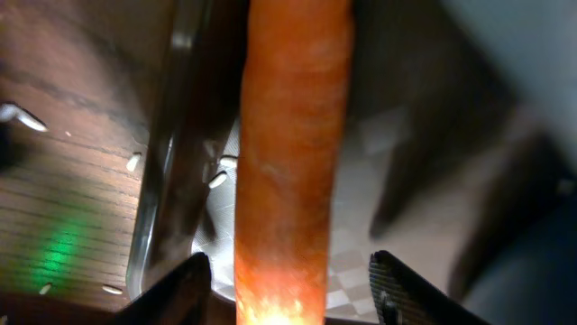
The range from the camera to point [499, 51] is 2.6 inches.
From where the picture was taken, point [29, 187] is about 3.1 inches away.
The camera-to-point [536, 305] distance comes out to 3.4 inches.
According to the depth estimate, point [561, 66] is 2.7 inches from the camera.
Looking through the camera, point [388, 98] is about 2.8 inches away.
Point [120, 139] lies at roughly 2.8 inches from the camera.
